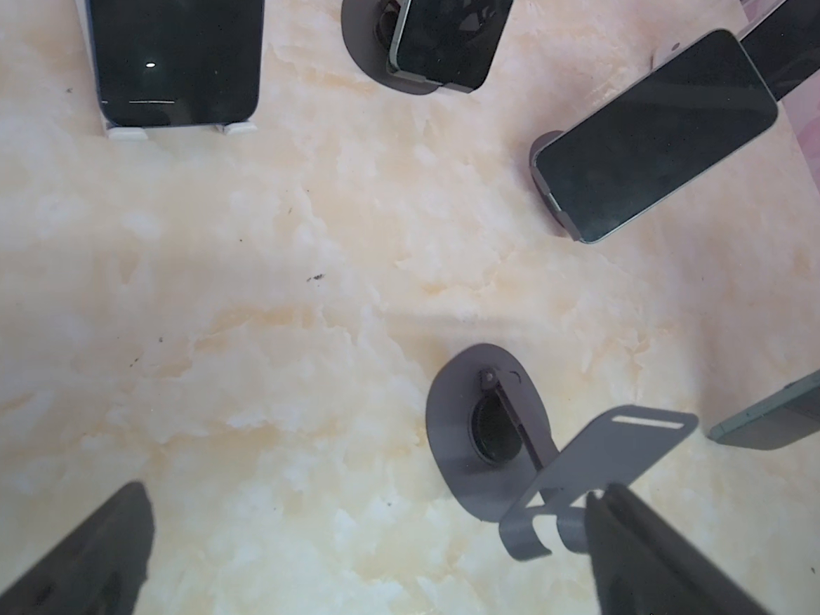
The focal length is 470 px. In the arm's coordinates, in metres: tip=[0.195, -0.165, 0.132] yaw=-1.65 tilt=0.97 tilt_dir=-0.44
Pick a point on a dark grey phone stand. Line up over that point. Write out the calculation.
Dark grey phone stand: at (487, 424)
Where the gripper would land: (225, 491)
Offset right in the image ≈ 0.135 m
Offset up in the image ≈ 0.027 m
Image right, in the arm's axes = (cos(yaw), sin(yaw)) = (cos(-1.65), sin(-1.65)) = (-0.079, -0.997)
Image up, in the arm's axes = (-sin(yaw), cos(yaw)) = (0.997, -0.079)
Move = offset right · image right + offset up · image up = 0.135 · (-0.079, -0.997) + 0.027 · (0.997, -0.079) = (0.016, -0.137) m
Target = tip + move = (0.195, -0.165) + (0.016, -0.137) = (0.211, -0.302) m
Length of the move = √(0.016² + (-0.137)²) = 0.138 m
Lined up before the move (within 0.02 m)? 0.138 ≥ 0.02, so no
